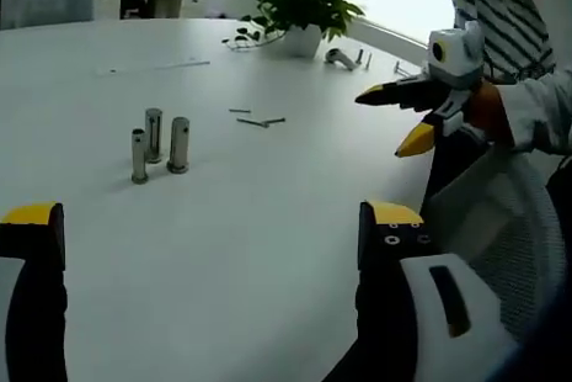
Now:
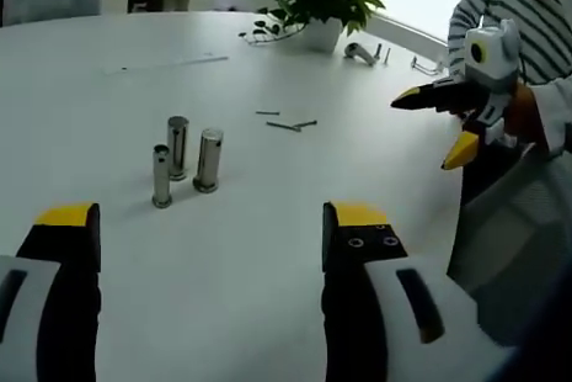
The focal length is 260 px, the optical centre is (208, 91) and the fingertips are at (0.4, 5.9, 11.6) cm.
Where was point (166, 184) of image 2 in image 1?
[142, 163]
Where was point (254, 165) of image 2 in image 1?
[222, 153]
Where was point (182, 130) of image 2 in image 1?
[157, 118]
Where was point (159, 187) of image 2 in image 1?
[136, 166]
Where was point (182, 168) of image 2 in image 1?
[158, 152]
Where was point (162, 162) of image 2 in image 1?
[139, 142]
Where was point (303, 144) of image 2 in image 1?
[271, 138]
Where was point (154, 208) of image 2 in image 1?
[132, 184]
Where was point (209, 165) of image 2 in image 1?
[179, 149]
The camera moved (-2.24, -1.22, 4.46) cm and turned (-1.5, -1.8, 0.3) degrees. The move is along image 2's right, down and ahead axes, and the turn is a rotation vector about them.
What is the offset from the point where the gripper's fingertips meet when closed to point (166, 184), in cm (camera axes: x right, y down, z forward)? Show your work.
In image 1: (142, 163)
Lens distortion: small
Without the rotation = (142, 163) rotated by (1.5, 1.8, -0.3) degrees = (151, 156)
Parallax in y = 156 - 184 = -28 px
Pixels from centre = 156 - 91 = 65 px
Depth = (focal length * move down - pixels from centre * move ahead) / parallax = (260 * (-1.22) - 65 * 4.46) / (-28) = (-317.2 - 289.9) / (-28) = -607.1 / (-28) = 21.7 cm
Right of the camera ~ -3.7 cm
Down from the camera ~ 8.1 cm
From the fingertips = (right, down, depth) - fingertips = (-3.7, 8.1, 21.7) - (0.4, 5.9, 11.6) = (-4.1, 2.2, 10.1) cm
Is that point where the fingertips would close? no
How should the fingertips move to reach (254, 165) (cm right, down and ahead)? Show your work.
In image 1: (222, 153)
Lens distortion: small
Without the rotation = (222, 153) rotated by (1.5, 1.8, -0.3) degrees = (230, 146)
Parallax in x = 230 - 254 = -24 px
Pixels from centre = 230 - 208 = 22 px
Depth = (focal length * move right - pixels from centre * move ahead) / parallax = (260 * (-2.24) - 22 * 4.46) / (-24) = (-582.4 - 98.12) / (-24) = -680.52 / (-24) = 28.4 cm
Right of the camera ~ 5.2 cm
Down from the camera ~ 8.4 cm
From the fingertips = (right, down, depth) - fingertips = (5.2, 8.4, 28.4) - (0.4, 5.9, 11.6) = (4.8, 2.5, 16.8) cm
Is that point where the fingertips would close? no
